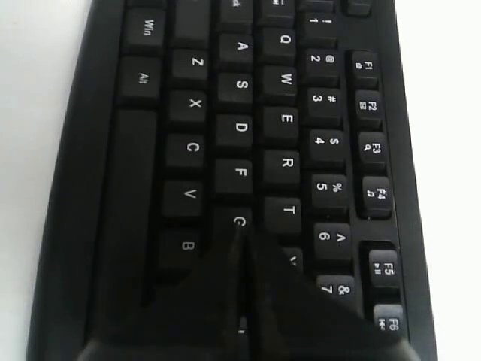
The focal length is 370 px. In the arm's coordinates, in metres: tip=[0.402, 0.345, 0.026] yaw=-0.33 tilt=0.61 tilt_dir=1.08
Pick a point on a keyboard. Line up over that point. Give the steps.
Keyboard: pixel (285, 119)
Spot straight below the gripper: (238, 267)
Offset right in the image ≈ 0.019 m
Offset up in the image ≈ 0.059 m
Image right, in the arm's axes = (cos(yaw), sin(yaw)) = (cos(-0.33), sin(-0.33)) = (0.946, -0.324)
Image up, in the arm's axes = (-sin(yaw), cos(yaw)) = (0.324, 0.946)
Move = offset right * image right + offset up * image up = 0.019 * (0.946, -0.324) + 0.059 * (0.324, 0.946) = (0.037, 0.050) m
Target = tip + move = (0.402, 0.345) + (0.037, 0.050) = (0.439, 0.395) m
Distance to move = sqrt(0.037^2 + 0.050^2) = 0.062 m
Lined up before moving (within 0.02 m)? 0.062 >= 0.02, so no
